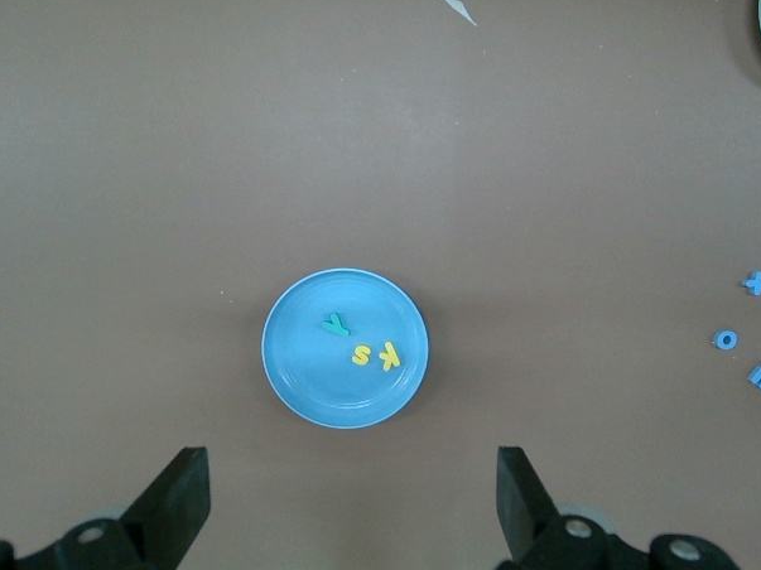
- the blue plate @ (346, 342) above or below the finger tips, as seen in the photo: above
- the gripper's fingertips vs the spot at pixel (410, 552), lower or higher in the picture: higher
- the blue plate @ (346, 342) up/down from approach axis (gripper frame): 61 millimeters down
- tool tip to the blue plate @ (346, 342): 439 millimeters
